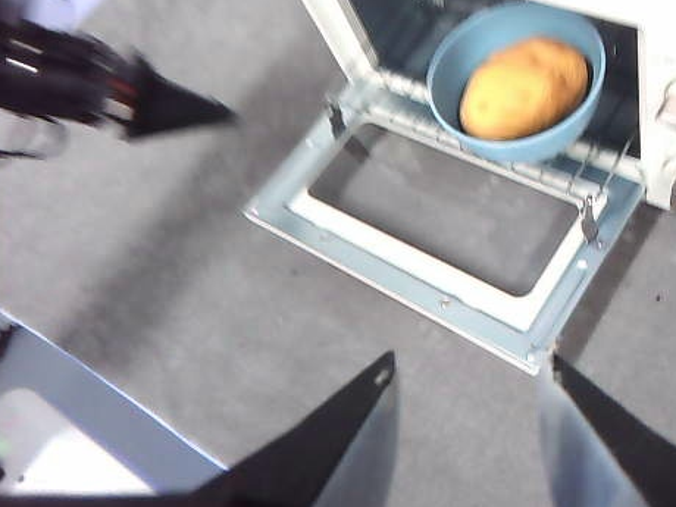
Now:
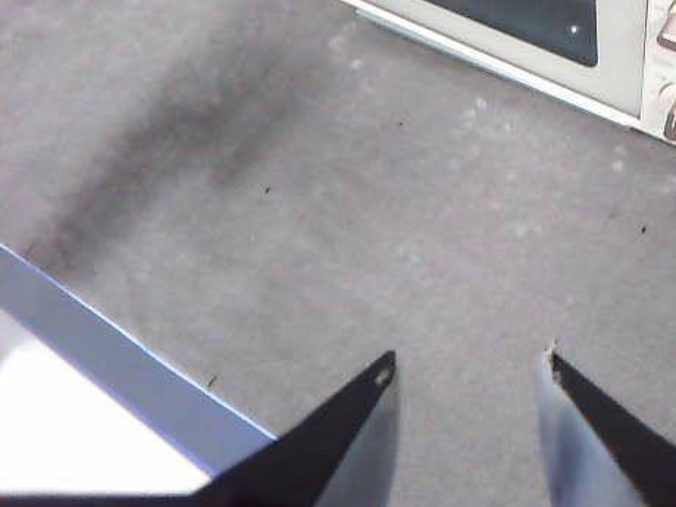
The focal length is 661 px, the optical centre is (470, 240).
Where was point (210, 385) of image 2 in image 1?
hidden
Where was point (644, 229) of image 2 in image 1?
[658, 298]
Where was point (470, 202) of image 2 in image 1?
[488, 276]
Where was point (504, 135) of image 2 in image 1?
[518, 211]
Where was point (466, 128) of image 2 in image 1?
[482, 204]
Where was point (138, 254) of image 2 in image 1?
[171, 340]
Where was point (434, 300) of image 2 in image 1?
[456, 375]
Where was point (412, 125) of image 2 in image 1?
[429, 205]
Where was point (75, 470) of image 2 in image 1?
out of view
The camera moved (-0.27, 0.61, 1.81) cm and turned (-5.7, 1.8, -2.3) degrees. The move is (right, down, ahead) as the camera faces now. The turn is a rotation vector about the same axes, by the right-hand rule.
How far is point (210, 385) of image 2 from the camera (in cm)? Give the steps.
Same point in image 1: hidden, so can't triangulate
Estimated depth ≈ 48.5 cm
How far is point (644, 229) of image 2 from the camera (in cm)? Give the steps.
Same point in image 1: (658, 298)
Lens distortion: small
Corrected for the turn = (658, 298) rotated by (5.7, -1.8, 2.3) degrees = (634, 239)
Parallax in x = 634 − 644 = -10 px
Pixels from centre = 634 − 470 = 164 px
Depth = (focal length × move right − pixels from centre × move ahead) ÷ parallax = (661 × (-0.27) − 164 × 1.81) ÷ (-10) = (-178.47 − 296.84) ÷ (-10) = -475.31 ÷ (-10) = 47.5 cm
